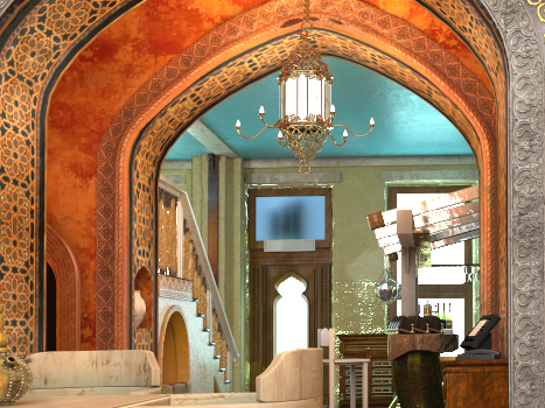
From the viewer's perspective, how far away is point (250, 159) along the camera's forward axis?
18.2 meters

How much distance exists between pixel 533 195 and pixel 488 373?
125 cm

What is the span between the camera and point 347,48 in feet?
35.7

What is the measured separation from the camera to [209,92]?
11114mm

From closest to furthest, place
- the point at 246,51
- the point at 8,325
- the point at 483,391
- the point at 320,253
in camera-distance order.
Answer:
1. the point at 483,391
2. the point at 8,325
3. the point at 246,51
4. the point at 320,253

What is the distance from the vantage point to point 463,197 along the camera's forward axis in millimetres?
11108

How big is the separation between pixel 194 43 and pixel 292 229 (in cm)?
803

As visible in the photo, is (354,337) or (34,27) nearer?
(34,27)

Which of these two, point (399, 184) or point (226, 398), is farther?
point (399, 184)

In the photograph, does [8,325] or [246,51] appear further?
[246,51]

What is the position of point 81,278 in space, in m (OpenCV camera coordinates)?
(-1.87, 0.76, 10.40)

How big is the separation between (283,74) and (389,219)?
8.71 feet

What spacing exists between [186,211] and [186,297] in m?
1.16

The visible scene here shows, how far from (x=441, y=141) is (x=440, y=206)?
18.1 feet

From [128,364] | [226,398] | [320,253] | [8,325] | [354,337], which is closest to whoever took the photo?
[226,398]

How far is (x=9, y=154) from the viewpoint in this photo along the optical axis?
7.74 m

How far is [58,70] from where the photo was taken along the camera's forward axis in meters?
8.40

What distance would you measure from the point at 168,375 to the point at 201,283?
6.14ft

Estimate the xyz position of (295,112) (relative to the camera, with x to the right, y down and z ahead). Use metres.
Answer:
(0.21, -0.81, 9.13)

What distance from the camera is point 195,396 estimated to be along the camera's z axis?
376 centimetres

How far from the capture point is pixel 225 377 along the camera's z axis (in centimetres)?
1532

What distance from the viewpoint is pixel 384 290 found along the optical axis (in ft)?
47.5

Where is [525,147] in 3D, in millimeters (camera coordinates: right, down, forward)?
(1681, -391, 6582)
